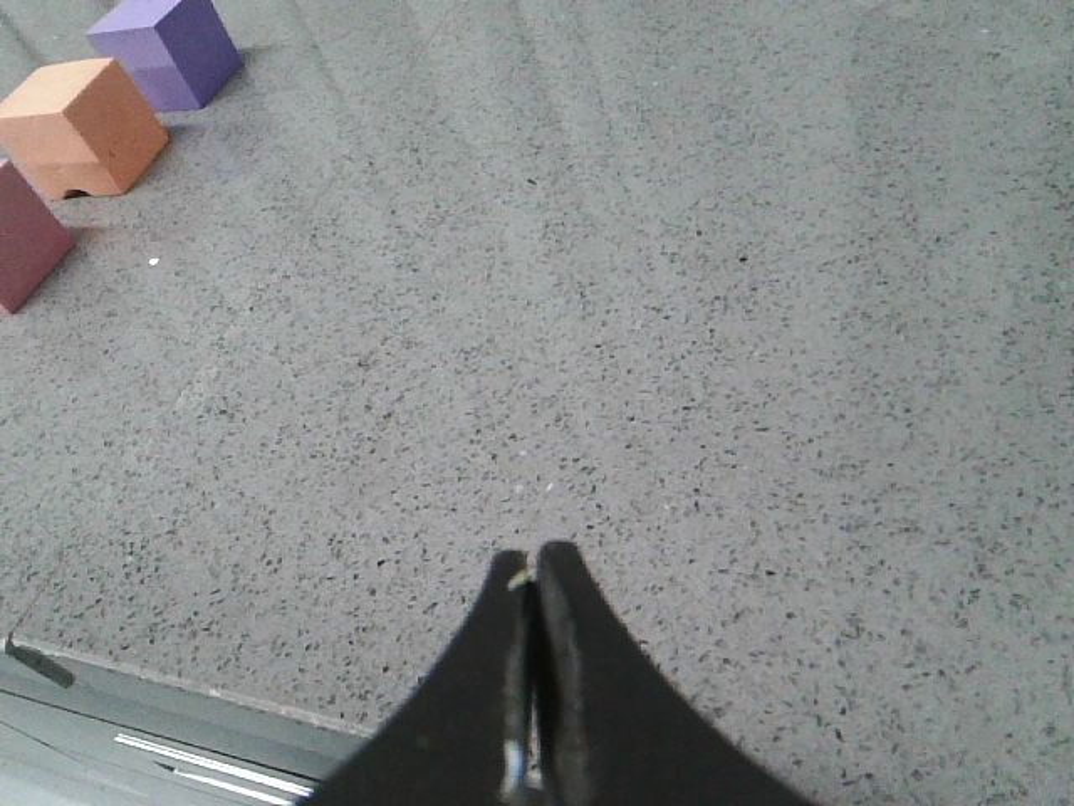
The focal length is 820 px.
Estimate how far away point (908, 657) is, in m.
0.229
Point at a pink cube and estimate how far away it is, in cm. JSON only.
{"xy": [36, 239], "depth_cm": 45.6}
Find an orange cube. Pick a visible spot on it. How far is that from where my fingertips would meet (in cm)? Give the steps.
Where the fingertips would meet: at (552, 610), depth: about 11.7 cm
Orange cube: at (79, 130), depth: about 48.1 cm
Forward = object depth - fingertip depth = 48.1 - 11.7 = 36.4 cm
Right of the fingertips: about -26.3 cm
Down from the fingertips: about -17.8 cm
Straight-line distance = sqrt(forward^2 + right^2 + down^2) = sqrt(36.4^2 + (-26.3)^2 + (-17.8)^2) = 48.3 cm
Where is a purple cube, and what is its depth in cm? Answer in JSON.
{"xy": [173, 46], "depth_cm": 54.4}
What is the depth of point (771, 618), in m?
0.245
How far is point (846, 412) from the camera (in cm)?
28.6
